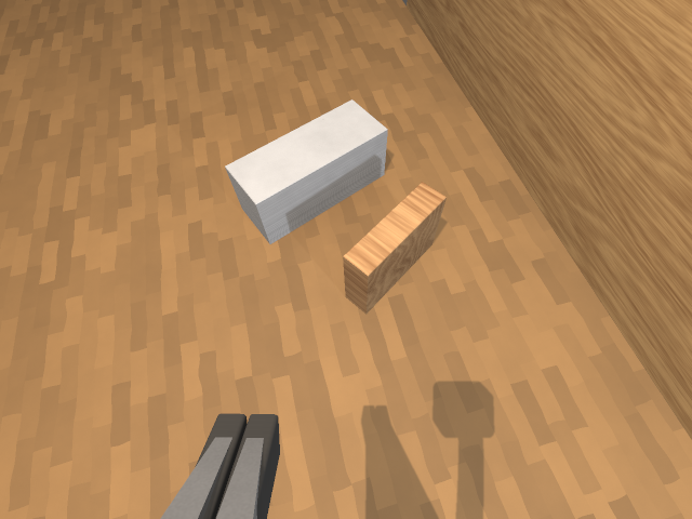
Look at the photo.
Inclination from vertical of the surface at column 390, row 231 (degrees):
90 deg
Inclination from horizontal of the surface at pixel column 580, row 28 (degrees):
90 deg
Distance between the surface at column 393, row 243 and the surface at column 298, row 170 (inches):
5.8 in
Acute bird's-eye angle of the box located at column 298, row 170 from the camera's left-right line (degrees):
37 deg
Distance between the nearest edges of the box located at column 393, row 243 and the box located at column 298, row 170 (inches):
3.7 in
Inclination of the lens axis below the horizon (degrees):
60 deg
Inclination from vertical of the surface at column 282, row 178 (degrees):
90 deg
